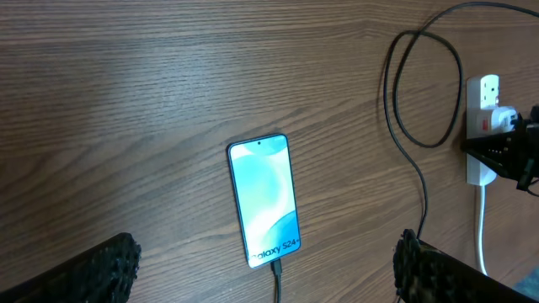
What does the phone measure across (centimetres)?
Answer: 7.3
Find the distance between the phone and the camera. Give it in centimetres.
Answer: 31.7
